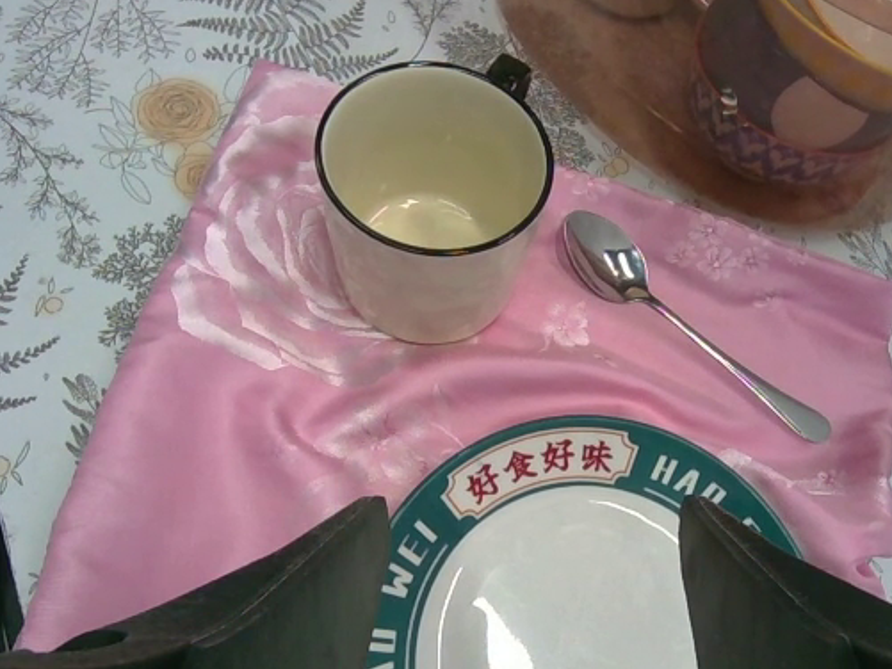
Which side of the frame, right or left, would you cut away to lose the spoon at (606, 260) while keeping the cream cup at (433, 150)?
right
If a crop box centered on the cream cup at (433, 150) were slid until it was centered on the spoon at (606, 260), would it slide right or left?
right
